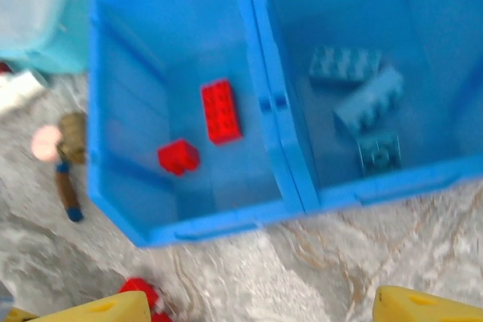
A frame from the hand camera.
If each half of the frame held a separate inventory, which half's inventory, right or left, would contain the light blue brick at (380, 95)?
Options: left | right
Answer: right
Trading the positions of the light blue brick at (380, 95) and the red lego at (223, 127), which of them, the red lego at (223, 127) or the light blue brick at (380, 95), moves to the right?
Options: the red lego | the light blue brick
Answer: the red lego
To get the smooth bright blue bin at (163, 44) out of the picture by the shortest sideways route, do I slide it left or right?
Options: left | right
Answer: left
